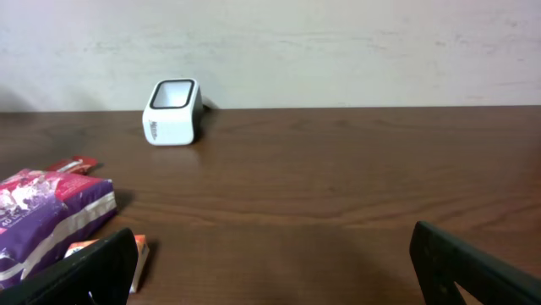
**Identify whichever of the spot at pixel (287, 190) and the spot at pixel (22, 116) lies farther from the camera.**
The spot at pixel (22, 116).

**Could you estimate how far the spot at pixel (278, 147) is from the camera?**
0.463 meters.

**What's the distance to the spot at pixel (262, 110) from the camera position?**
0.599 meters.

**What's the range from the camera to the spot at pixel (52, 289)?**
0.061 meters.

